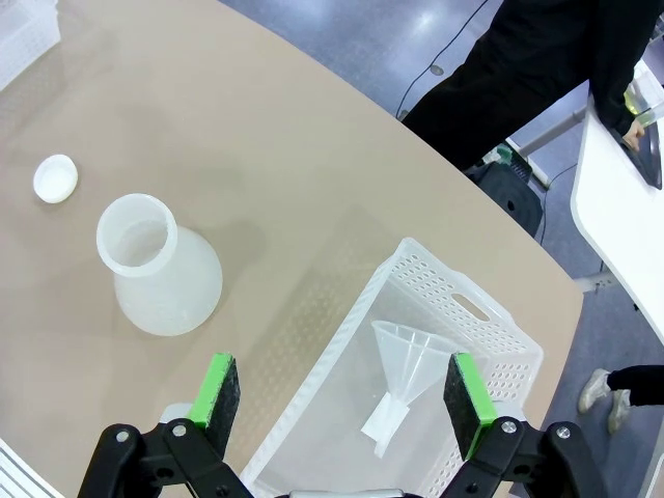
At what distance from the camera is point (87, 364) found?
30.1 centimetres

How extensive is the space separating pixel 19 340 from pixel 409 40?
1.963 meters

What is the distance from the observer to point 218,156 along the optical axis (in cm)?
38.6

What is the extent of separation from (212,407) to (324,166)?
0.350 meters

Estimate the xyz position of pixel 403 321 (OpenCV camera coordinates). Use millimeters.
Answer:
(77, 72, 405)

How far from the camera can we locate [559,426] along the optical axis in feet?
0.269

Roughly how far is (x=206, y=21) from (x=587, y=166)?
2.314 ft

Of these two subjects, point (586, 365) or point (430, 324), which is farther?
point (586, 365)

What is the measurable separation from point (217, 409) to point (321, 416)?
276 mm

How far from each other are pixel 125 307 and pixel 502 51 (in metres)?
0.813

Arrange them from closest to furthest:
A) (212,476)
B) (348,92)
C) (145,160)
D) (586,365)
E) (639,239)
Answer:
(212,476) → (145,160) → (348,92) → (639,239) → (586,365)

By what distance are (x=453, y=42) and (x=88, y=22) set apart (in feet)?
6.375

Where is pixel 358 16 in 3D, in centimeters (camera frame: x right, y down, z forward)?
(12.7, -120.4, 162.9)

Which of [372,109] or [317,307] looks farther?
[372,109]

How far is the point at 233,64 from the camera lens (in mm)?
417

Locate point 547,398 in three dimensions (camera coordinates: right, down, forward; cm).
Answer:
(30.0, 20.2, 44.2)

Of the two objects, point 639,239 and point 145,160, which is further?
point 639,239

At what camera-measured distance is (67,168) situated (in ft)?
1.067

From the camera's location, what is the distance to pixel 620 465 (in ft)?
4.809

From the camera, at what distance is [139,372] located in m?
0.316

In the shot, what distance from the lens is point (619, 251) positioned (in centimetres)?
57.7

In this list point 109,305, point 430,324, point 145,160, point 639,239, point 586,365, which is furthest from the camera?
point 586,365

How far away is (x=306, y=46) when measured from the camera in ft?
4.887
